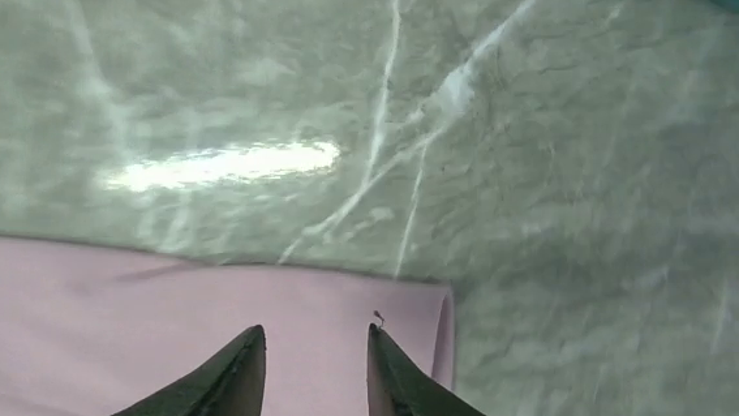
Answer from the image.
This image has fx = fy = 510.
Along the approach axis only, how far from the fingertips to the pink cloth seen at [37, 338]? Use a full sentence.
Projected onto the approach axis, the distance from the fingertips to the pink cloth seen at [37, 338] comes to 5.7 cm.
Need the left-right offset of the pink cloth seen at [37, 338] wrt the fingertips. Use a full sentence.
Laterally, the pink cloth seen at [37, 338] lies away from the gripper tips by 14.4 cm left.
